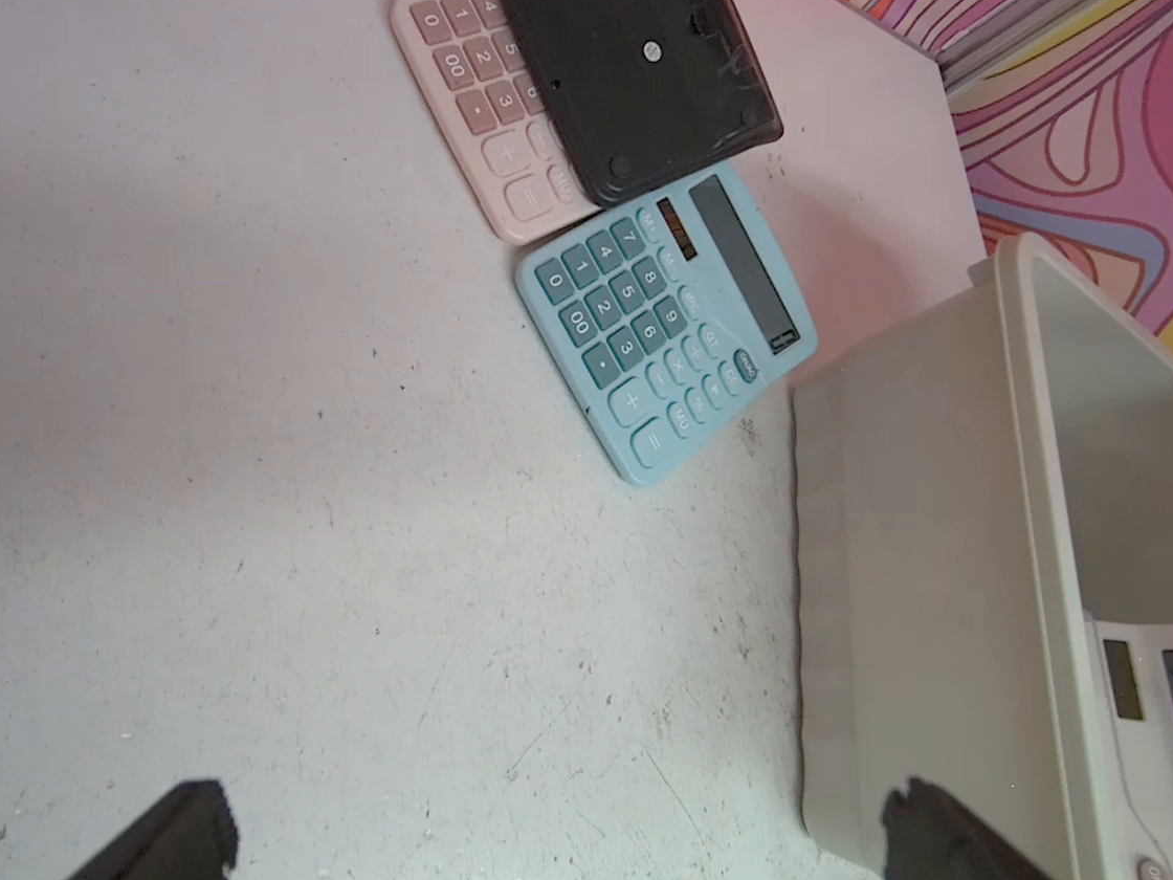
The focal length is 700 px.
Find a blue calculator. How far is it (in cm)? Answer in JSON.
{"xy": [663, 300], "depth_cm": 35.6}
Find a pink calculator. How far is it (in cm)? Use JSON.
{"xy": [454, 34], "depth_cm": 33.3}
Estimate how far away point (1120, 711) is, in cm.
32.3
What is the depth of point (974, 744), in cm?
28.6
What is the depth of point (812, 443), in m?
0.41
